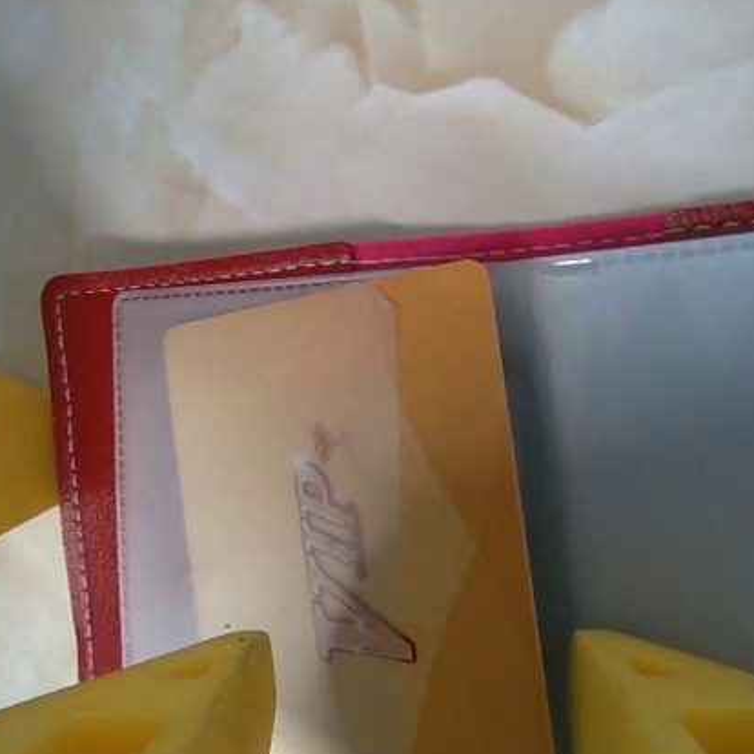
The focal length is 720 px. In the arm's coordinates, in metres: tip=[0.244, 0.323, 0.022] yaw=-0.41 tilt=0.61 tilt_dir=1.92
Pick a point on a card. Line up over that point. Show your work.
Card: at (341, 425)
Where the gripper would land: (428, 661)
Error right in the picture ≈ -0.012 m
Error up in the picture ≈ 0.031 m
Picture right, in the arm's axes = (cos(yaw), sin(yaw)) = (cos(-0.41), sin(-0.41)) = (0.917, -0.399)
Picture up, in the arm's axes = (-sin(yaw), cos(yaw)) = (0.399, 0.917)
Move = error right × picture right + error up × picture up = -0.012 × (0.917, -0.399) + 0.031 × (0.399, 0.917) = (0.001, 0.033) m
New position = tip + move = (0.244, 0.323) + (0.001, 0.033) = (0.245, 0.356) m
Length of the move = √(0.001² + 0.033²) = 0.033 m
Lined up already (within 0.02 m)? 0.033 ≥ 0.02, so no
